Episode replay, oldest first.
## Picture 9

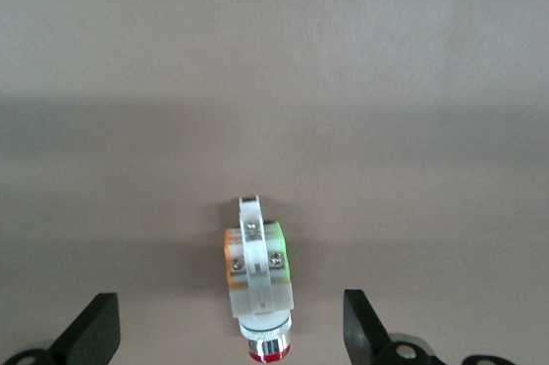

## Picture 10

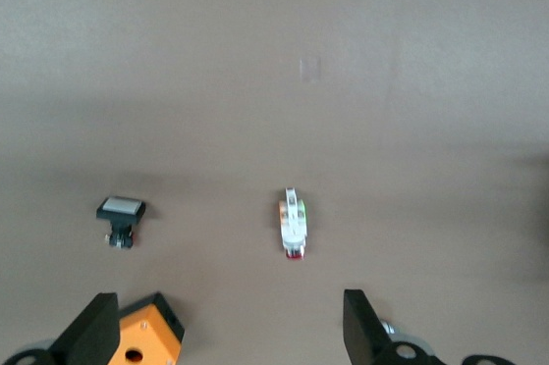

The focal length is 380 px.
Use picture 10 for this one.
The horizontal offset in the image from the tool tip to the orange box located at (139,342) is 13.0 centimeters to the left.
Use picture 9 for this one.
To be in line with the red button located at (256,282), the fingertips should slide 1.0 centimeters to the right.
